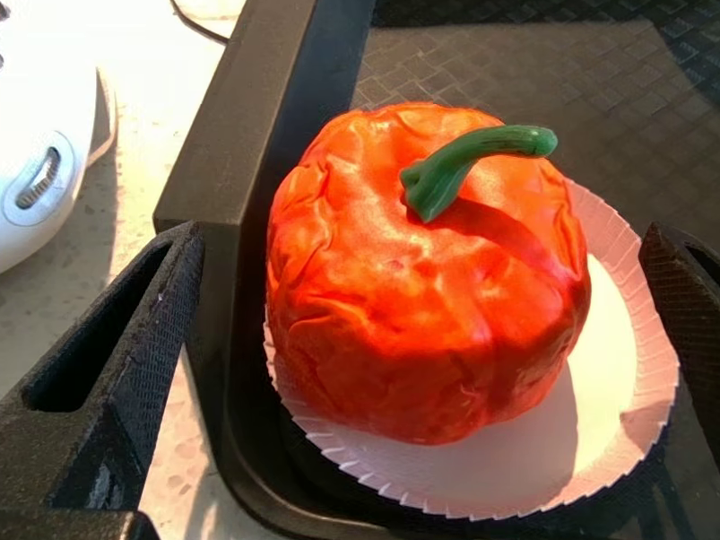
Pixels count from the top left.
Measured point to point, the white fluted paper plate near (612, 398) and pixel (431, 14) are 0.168 m apart.
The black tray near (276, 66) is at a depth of 0.183 m.
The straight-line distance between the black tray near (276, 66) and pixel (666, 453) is 0.159 m.
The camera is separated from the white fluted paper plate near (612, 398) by 0.151 m.
